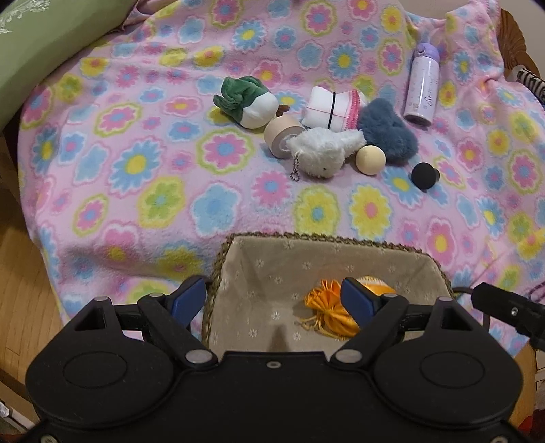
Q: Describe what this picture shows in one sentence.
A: A black gripper is held over a bin with an orange stringy item inside, while several small objects lie beyond it on a colourful flower-patterned cloth.
Q: Which of the two, pixel 430,91 or the point located at 281,136, is further from the camera? Reply in plain English.
A: I'd go with pixel 430,91.
Q: Say the depth of the flowered blanket located at 136,164. Reply in plain English.
A: I'd say 25.5 cm.
Q: Report the depth value at the green-and-white plush located at 249,102. Reply in plain English.
A: It's roughly 29.0 cm from the lens.
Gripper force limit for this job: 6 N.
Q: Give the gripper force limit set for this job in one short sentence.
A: The gripper force limit is 6 N.
Q: From where this photo was taken, how far away is the black knob located at 425,176? Reply in plain English.
A: About 30.5 cm.
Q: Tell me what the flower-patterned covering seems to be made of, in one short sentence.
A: It seems to be made of fabric.
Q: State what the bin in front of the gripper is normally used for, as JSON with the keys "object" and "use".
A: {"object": "bin", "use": "holding or storing items"}
